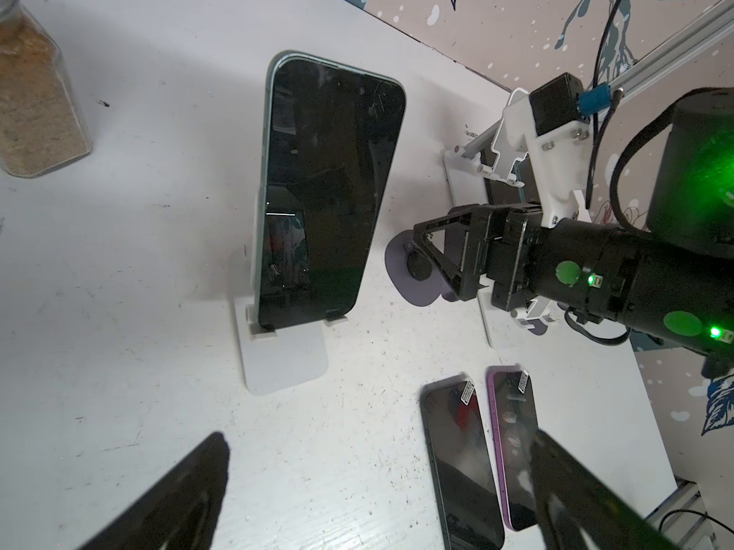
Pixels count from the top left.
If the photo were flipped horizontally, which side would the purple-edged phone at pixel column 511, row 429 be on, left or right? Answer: Left.
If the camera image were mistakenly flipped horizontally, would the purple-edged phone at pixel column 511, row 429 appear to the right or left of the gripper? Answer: Left.
